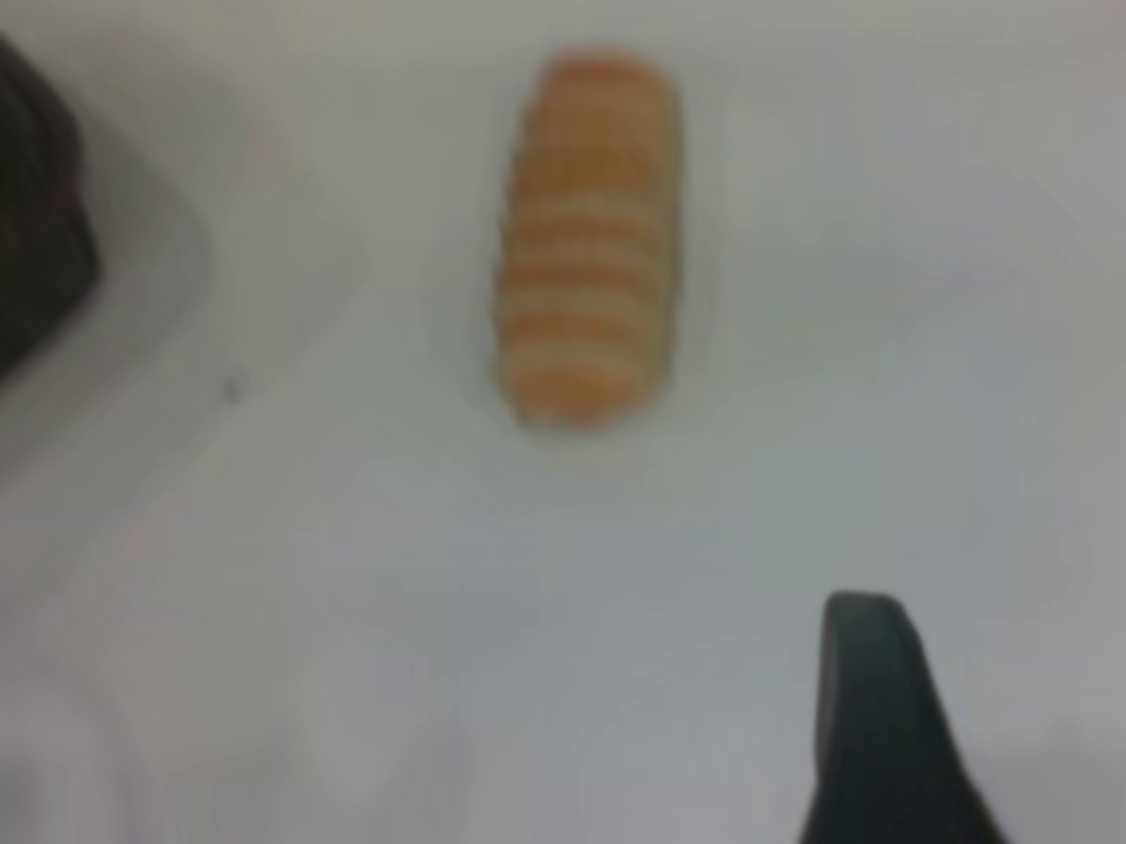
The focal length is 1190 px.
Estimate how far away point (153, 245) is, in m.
0.481
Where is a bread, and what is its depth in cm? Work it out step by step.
Location: (588, 237)
Edges: (502, 231), (679, 248)
Apparent size = √((679 - 502)² + (248 - 231)²) = 178 px
Real size ≈ 6.4 cm
Depth = focal length × real size / apparent size = 1190 × 6.4 / 178 = 42.8 cm
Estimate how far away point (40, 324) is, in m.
0.448
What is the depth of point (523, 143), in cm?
43.7
